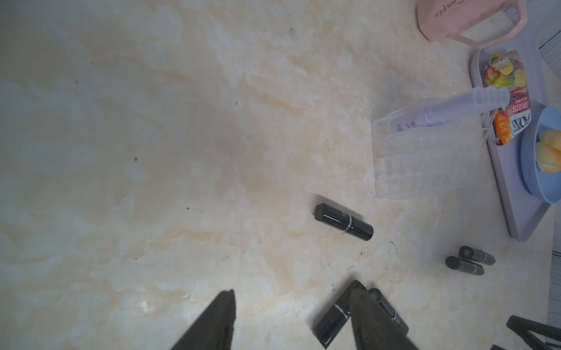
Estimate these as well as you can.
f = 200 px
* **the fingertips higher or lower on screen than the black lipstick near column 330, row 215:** Lower.
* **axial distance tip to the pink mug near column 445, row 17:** 10.2 inches.
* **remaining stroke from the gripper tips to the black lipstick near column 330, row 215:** 4.4 inches.
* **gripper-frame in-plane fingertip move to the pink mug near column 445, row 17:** Right 8.1 inches; up 6.1 inches.
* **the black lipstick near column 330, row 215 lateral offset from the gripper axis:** Right 1.8 inches.
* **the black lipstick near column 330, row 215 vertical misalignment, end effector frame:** Down 1.3 inches.
